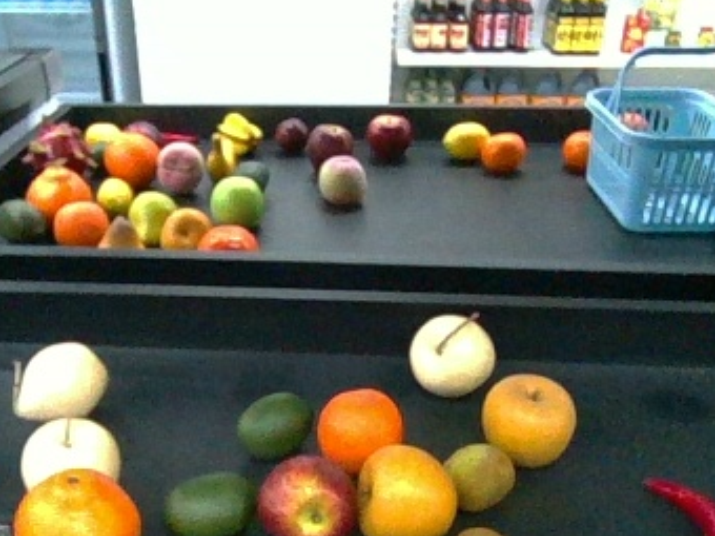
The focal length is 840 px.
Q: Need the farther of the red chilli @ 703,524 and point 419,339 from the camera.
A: I think point 419,339.
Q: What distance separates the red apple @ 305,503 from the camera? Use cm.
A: Maybe 67 cm.
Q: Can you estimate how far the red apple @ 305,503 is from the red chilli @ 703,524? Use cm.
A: That's roughly 35 cm.
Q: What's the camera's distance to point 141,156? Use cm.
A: The depth is 156 cm.
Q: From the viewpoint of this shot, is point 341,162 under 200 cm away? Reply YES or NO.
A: YES.
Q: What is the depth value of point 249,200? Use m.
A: Around 1.35 m.
